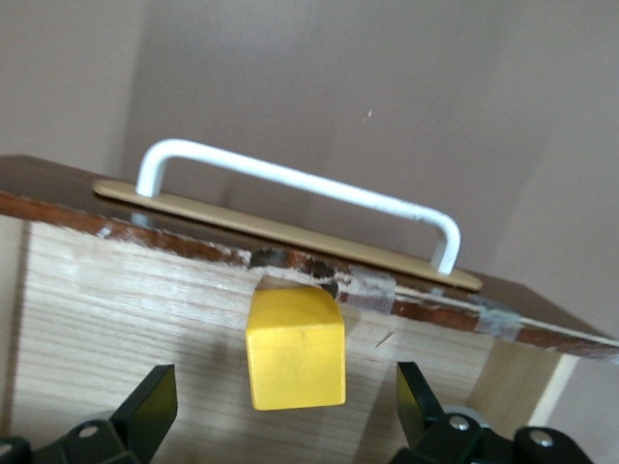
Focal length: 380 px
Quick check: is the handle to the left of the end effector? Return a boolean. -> True
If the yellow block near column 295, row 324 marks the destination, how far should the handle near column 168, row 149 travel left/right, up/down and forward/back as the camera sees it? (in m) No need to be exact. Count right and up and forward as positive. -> [0.06, -0.08, 0.01]
